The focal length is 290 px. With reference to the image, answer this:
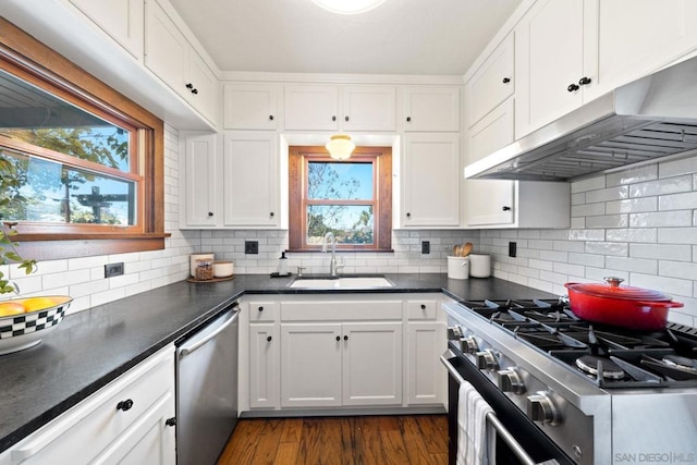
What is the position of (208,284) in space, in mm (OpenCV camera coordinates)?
(-983, 367, 2057)

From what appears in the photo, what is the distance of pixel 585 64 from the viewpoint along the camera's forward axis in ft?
3.82

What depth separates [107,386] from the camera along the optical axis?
813 millimetres

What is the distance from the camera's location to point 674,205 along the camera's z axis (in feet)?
3.68

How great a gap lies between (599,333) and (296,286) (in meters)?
1.60

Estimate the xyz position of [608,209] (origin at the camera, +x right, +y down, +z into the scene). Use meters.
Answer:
(1.24, -0.11, 1.40)

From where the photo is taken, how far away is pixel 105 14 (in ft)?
3.69

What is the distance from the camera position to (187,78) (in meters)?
1.77

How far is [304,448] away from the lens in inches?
67.6

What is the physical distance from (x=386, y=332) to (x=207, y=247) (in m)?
1.61

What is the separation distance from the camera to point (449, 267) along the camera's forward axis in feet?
7.57

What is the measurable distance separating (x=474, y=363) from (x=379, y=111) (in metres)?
1.84

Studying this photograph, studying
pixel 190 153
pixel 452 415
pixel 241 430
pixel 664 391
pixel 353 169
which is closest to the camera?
pixel 664 391

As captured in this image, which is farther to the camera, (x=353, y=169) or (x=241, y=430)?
(x=353, y=169)

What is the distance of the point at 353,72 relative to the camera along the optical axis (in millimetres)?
2211

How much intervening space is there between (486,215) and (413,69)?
1.20m

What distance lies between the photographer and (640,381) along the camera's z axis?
67cm

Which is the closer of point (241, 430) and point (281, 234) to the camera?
point (241, 430)

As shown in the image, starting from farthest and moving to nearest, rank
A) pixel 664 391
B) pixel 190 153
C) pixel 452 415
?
pixel 190 153
pixel 452 415
pixel 664 391

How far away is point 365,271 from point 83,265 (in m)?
1.83

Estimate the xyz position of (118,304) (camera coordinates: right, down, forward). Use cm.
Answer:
(-119, 37, 152)

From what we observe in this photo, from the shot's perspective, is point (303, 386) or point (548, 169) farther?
point (303, 386)

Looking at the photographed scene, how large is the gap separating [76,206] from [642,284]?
2611 millimetres
